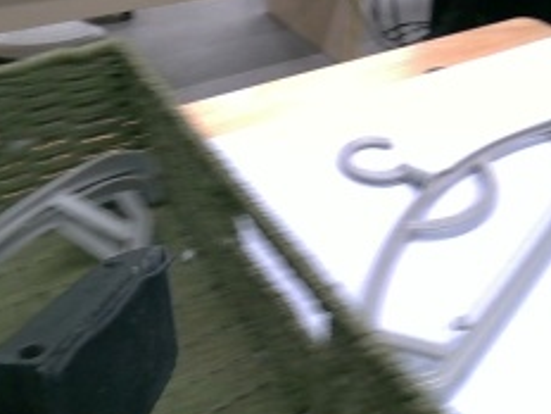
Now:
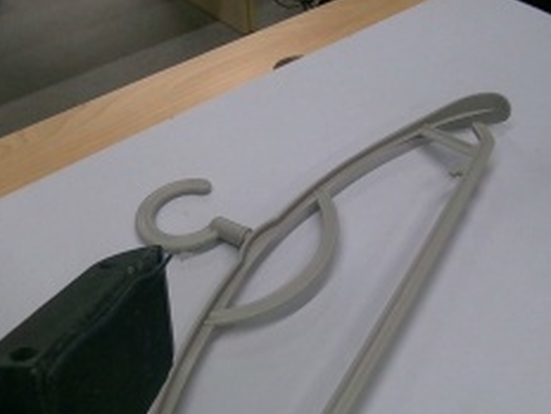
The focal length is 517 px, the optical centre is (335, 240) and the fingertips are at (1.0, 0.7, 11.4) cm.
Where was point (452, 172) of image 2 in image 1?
out of view
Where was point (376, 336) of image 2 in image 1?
[532, 254]
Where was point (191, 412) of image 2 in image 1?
[393, 280]
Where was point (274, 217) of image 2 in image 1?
[447, 168]
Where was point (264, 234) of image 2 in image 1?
[441, 178]
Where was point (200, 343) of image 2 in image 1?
[399, 240]
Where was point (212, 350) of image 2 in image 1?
[407, 246]
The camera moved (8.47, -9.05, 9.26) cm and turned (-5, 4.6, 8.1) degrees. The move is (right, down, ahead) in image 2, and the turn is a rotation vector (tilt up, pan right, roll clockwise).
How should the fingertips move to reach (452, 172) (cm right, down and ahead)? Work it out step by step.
Match in image 1: out of view, so can't triangulate
Depth ≈ 35.2 cm
Right of the camera = (x − centre x) × depth ÷ focal length = (452 − 335) × 35.2 ÷ 517 = 8.0 cm
Down from the camera = (y − centre y) × depth ÷ focal length = (172 − 240) × 35.2 ÷ 517 = -4.6 cm
From the fingertips = (right, down, depth) − fingertips = (8.0, -4.6, 35.2) − (1.0, 0.7, 11.4) = (7.0, -5.3, 23.8) cm
Between the fingers? no
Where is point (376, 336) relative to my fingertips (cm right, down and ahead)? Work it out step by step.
Match in image 1: (532, 254)
Lens distortion: small
Corrected for the turn = (532, 254) rotated by (5, -4.6, -8.1) degrees = (483, 185)
Disparity in y = 185 − 336 = -151 px
Pixels from centre = 185 − 240 = -55 px
Depth = (focal length × move down − pixels from centre × move ahead) ÷ disparity = (517 × (-9.05) − (-55) × 9.26) ÷ (-151) = (-4678.85 − (-509.3)) ÷ (-151) = -4169.55 ÷ (-151) = 27.6 cm
Right of the camera = (x − centre x) × depth ÷ focal length = (376 − 335) × 27.6 ÷ 517 = 2.2 cm
Down from the camera = (y − centre y) × depth ÷ focal length = (336 − 240) × 27.6 ÷ 517 = 5.1 cm
From the fingertips = (right, down, depth) − fingertips = (2.2, 5.1, 27.6) − (1.0, 0.7, 11.4) = (1.2, 4.4, 16.2) cm
Between the fingers? no
